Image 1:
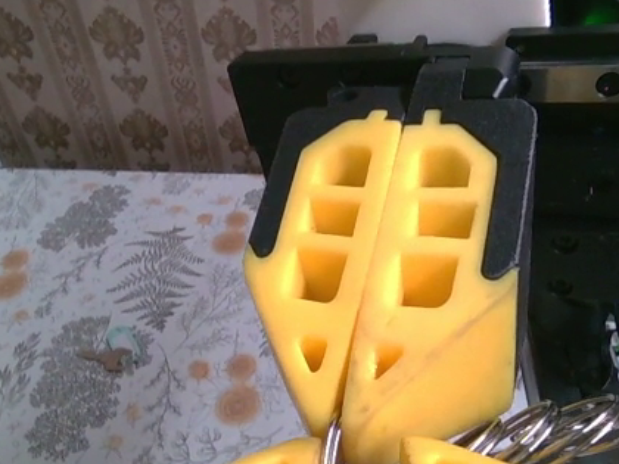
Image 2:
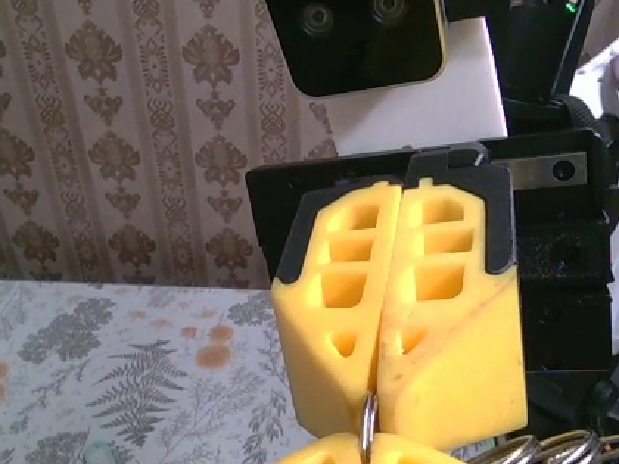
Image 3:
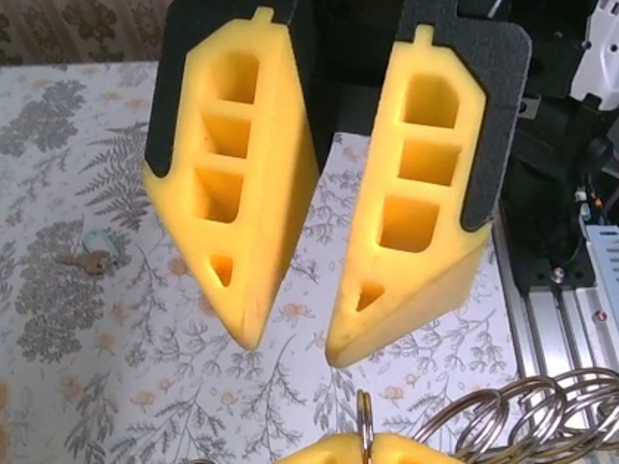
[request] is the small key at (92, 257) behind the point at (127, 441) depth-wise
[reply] Yes.
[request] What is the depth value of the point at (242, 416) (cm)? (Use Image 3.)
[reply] 45.8 cm.
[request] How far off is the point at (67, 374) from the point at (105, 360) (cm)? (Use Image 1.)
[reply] 3.5 cm.
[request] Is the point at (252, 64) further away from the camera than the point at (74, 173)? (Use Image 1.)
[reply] No.
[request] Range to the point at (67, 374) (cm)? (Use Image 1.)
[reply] 54.4 cm.
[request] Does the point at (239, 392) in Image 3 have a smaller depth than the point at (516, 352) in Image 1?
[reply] No.
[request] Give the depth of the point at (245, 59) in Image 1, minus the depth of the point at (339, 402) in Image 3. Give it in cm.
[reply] -31.2 cm.
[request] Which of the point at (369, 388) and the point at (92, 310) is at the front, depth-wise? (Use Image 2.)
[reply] The point at (369, 388).
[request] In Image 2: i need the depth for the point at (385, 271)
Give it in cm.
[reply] 11.6 cm.
